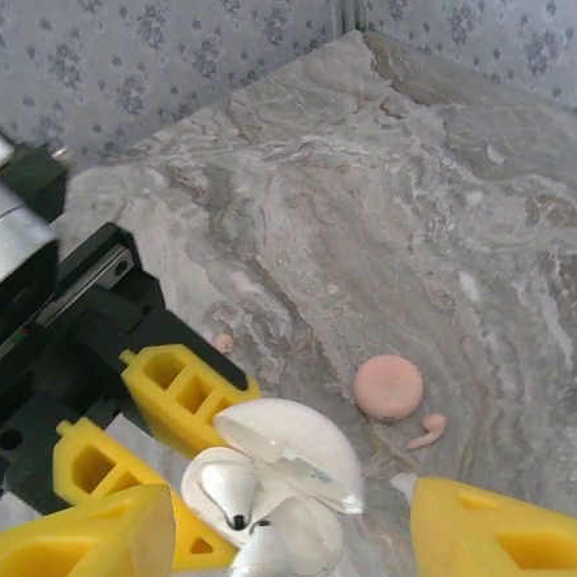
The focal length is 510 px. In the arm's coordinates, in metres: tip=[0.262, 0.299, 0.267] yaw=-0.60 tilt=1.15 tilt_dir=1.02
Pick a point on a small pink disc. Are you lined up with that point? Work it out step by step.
Small pink disc: pixel (387, 387)
Spot straight below the gripper: (316, 571)
Gap right in the image ≈ 0.042 m
Gap up in the image ≈ 0.158 m
Image right, in the arm's axes = (cos(yaw), sin(yaw)) = (cos(-0.60), sin(-0.60)) = (0.825, -0.565)
Image up, in the arm's axes = (-sin(yaw), cos(yaw)) = (0.565, 0.825)
Move = gap right · image right + gap up · image up = 0.042 · (0.825, -0.565) + 0.158 · (0.565, 0.825) = (0.124, 0.107) m
New position = tip + move = (0.262, 0.299) + (0.124, 0.107) = (0.386, 0.406) m
Distance to move = √(0.124² + 0.107²) = 0.164 m
Lined up (within 0.02 m)? 0.164 ≥ 0.02, so no
